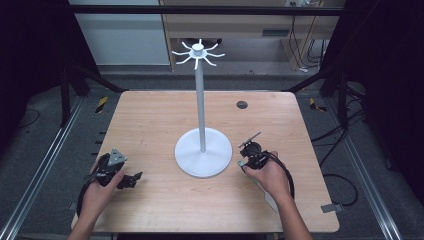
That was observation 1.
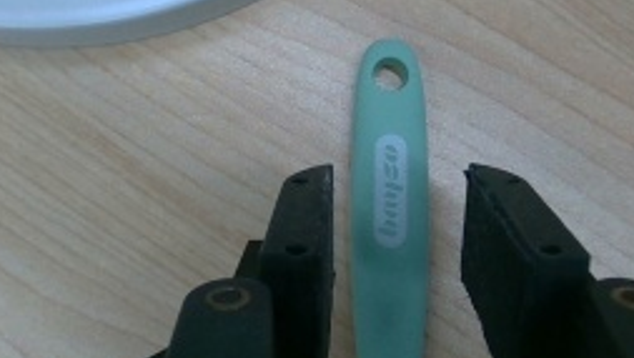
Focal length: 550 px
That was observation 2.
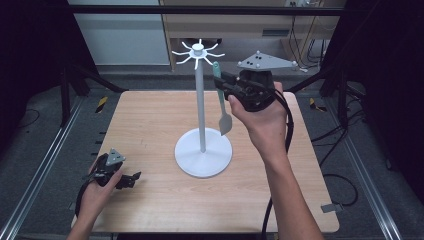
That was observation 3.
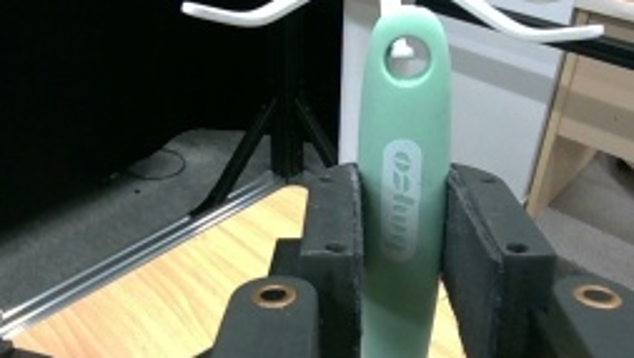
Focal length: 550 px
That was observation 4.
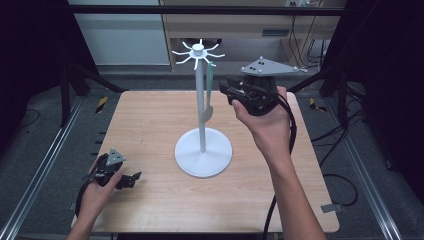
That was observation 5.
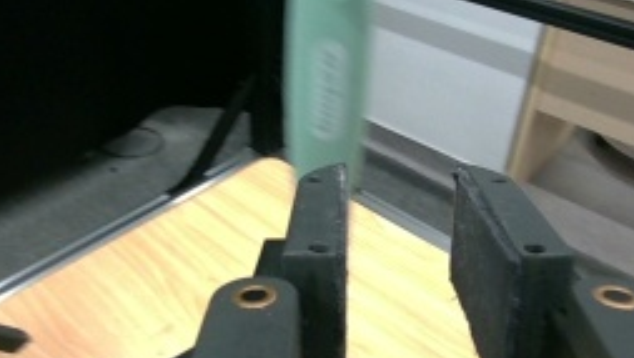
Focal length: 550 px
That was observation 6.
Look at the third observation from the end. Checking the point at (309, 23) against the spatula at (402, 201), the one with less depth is the spatula at (402, 201).
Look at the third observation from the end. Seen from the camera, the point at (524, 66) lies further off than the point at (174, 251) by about 0.78 m.
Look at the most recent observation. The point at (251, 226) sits 0.66 m from the camera.
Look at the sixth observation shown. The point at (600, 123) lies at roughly 1.40 m from the camera.
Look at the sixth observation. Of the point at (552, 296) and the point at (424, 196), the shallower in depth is the point at (552, 296).
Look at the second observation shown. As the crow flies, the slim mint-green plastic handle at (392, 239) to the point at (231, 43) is 0.06 m.
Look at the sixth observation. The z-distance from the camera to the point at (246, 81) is 1.71 m.
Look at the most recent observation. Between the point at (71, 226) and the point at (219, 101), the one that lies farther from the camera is the point at (219, 101).
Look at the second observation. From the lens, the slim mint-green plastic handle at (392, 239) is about 0.12 m away.
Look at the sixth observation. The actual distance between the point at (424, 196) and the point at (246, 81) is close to 0.66 m.
